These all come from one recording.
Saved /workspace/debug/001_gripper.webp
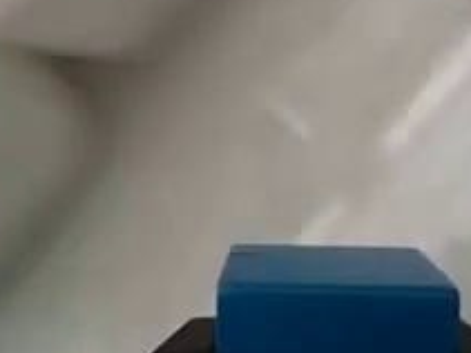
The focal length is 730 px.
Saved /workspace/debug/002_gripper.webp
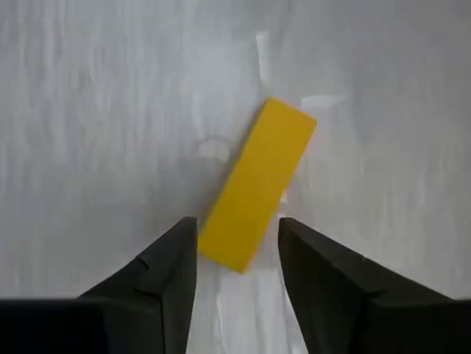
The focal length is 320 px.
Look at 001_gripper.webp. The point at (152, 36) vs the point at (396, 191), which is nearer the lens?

The point at (396, 191) is the nearer one.

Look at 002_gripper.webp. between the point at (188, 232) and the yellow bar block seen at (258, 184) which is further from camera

Probably the yellow bar block seen at (258, 184).

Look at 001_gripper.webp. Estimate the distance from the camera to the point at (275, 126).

I'd estimate 23.8 cm.

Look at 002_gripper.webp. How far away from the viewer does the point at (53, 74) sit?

I'd say 14.1 cm.

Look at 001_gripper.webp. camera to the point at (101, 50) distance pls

24.3 cm.

